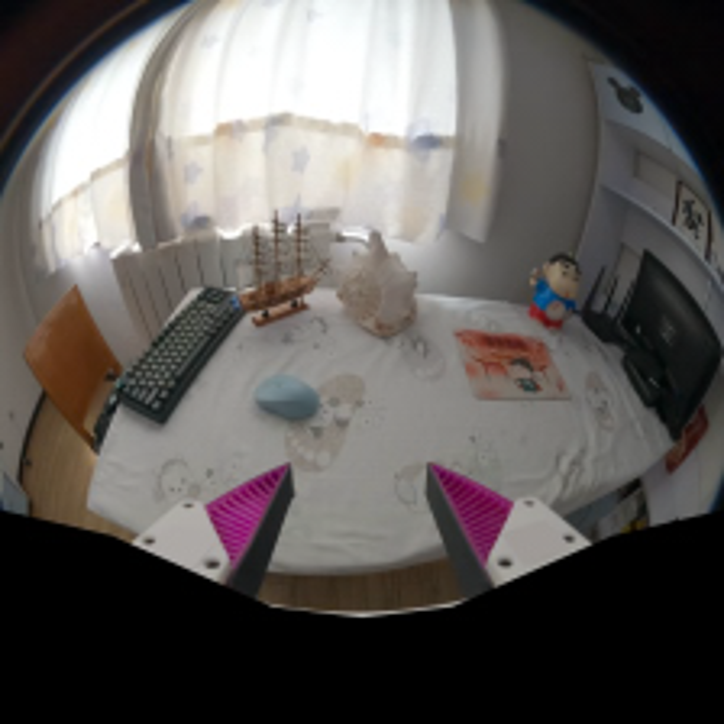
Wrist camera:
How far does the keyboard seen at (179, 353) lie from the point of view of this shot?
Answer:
424 millimetres
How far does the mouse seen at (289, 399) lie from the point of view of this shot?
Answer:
399 millimetres
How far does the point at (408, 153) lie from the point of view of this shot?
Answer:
566 millimetres
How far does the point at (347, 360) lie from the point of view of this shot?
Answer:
512 millimetres
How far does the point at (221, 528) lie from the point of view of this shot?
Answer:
81 millimetres
